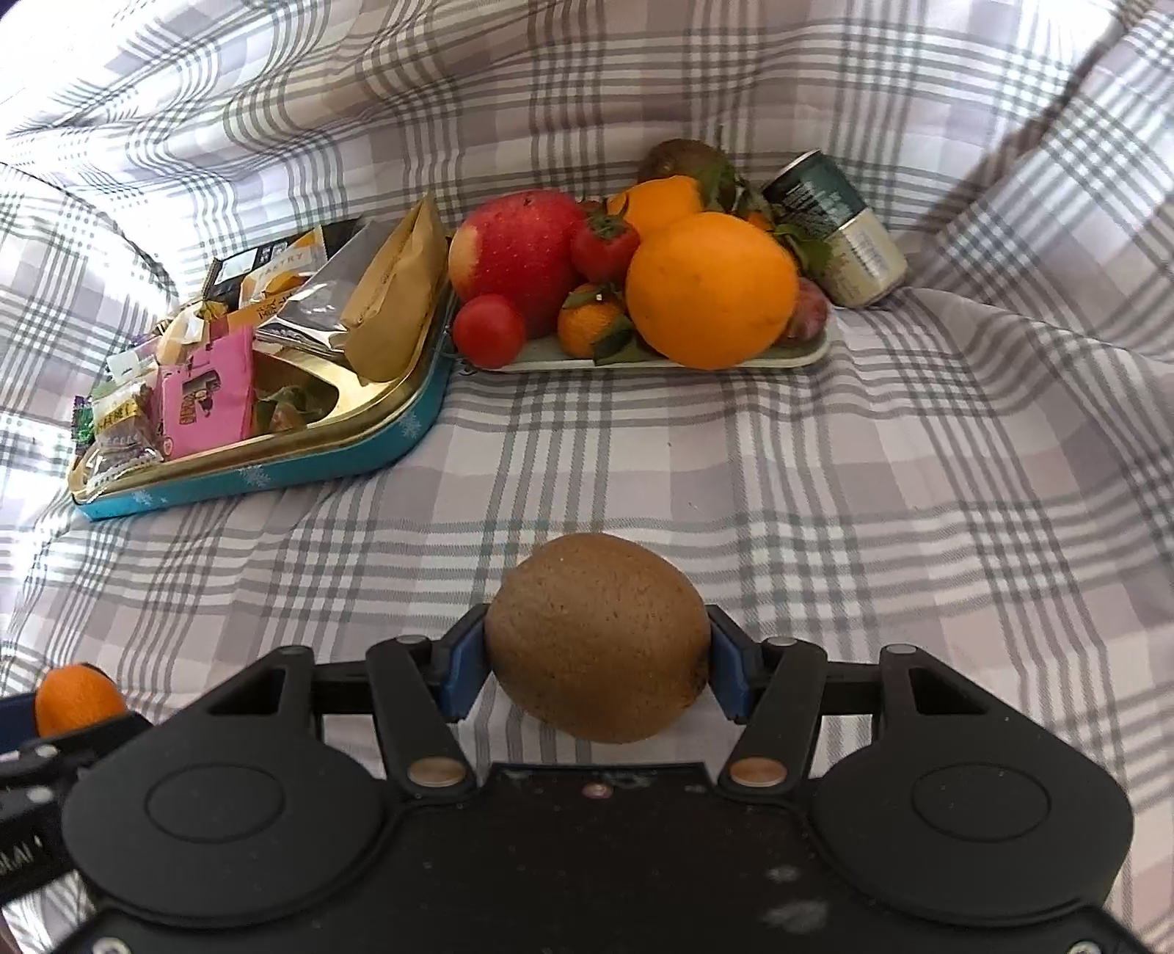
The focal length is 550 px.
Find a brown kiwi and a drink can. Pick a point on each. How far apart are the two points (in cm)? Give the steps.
Brown kiwi: at (599, 635), depth ≈ 10.7 cm
Drink can: at (844, 228), depth ≈ 27.1 cm
Difference in the image plane ≈ 22.6 cm
Depth difference = 27.1 − 10.7 = 16.4 cm
Total distance = √(difference in the image plane² + depth difference²) = √(22.6² + 16.4²) = 27.9 cm
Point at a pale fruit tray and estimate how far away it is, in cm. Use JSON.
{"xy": [800, 353], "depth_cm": 24.2}
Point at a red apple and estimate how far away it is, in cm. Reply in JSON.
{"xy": [518, 246], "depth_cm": 23.4}
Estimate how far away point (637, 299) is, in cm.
22.1
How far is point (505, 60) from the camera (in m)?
0.260
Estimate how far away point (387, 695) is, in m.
0.073
